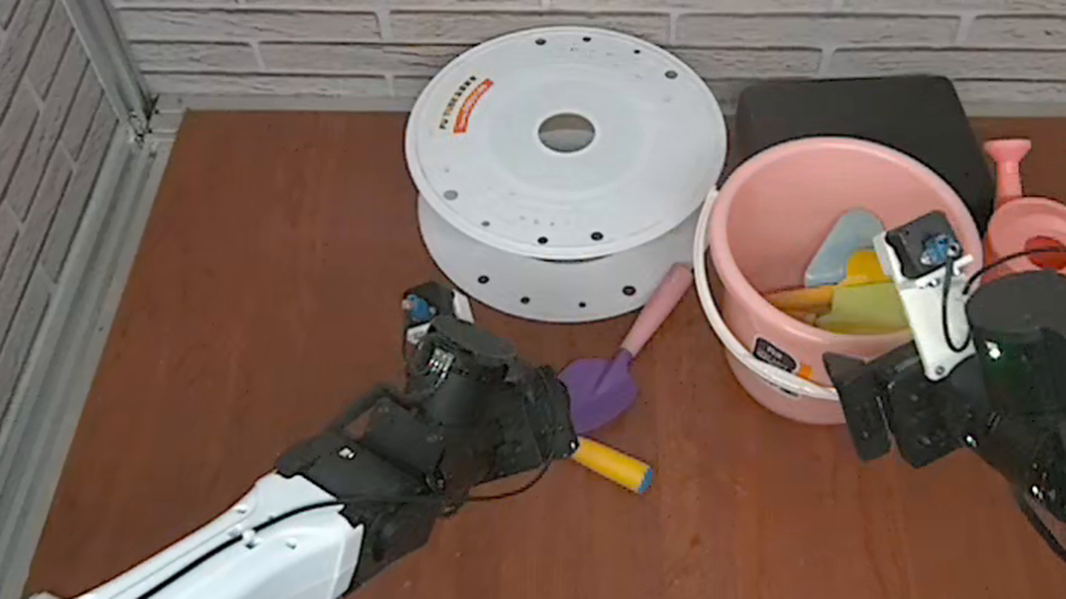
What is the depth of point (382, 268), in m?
1.091
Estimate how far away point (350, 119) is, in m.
1.239
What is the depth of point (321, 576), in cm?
57.4
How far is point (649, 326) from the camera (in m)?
1.033
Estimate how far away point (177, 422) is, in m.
0.991
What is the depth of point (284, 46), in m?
1.205
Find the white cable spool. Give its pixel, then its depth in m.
(556, 176), 1.046 m
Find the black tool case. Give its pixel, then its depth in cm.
(935, 100), 117.7 cm
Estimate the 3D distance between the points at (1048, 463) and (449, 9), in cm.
80.1
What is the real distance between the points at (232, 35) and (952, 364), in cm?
86.6
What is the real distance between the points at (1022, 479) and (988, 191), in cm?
53.5
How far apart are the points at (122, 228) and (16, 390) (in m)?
0.191
